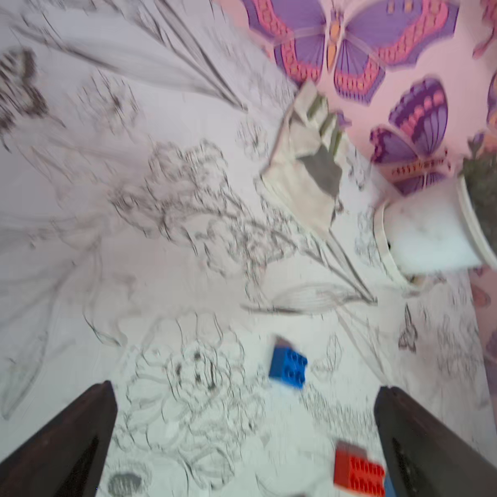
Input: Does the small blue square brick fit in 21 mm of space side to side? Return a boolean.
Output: False
